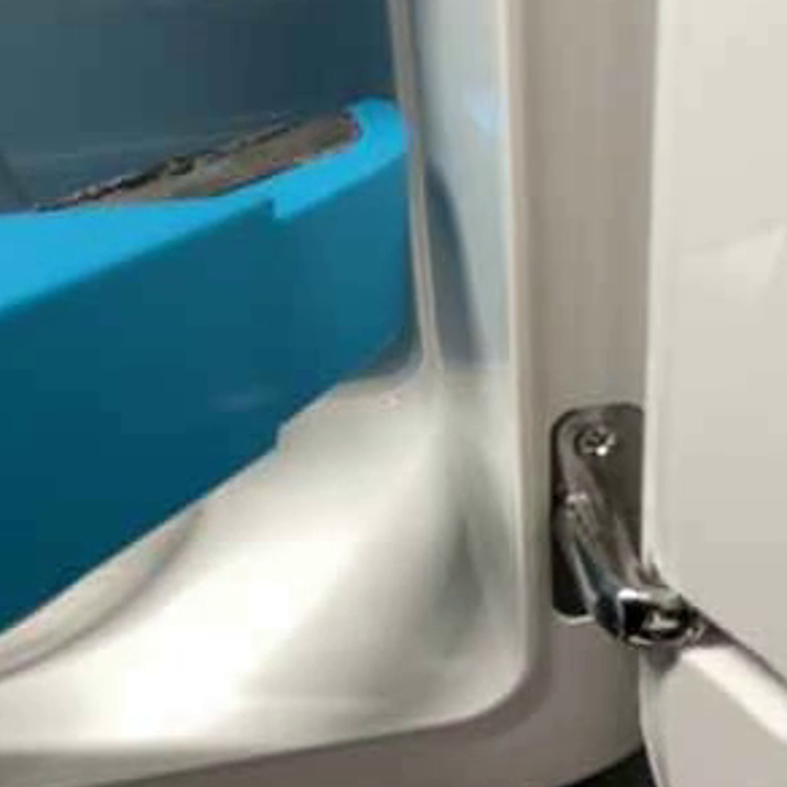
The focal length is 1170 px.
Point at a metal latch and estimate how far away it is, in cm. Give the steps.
Location: (599, 443)
Edge pixels: (569, 412), (644, 649)
Size in pixels = √((644 − 569)² + (649 − 412)²) = 249 px
True size ≈ 2.9 cm
Distance = focal length × true size ÷ size in pixels = 1170 × 2.9 ÷ 249 = 13.6 cm
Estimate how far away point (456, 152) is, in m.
0.158
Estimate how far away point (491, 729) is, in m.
0.169
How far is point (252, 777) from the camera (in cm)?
16.7
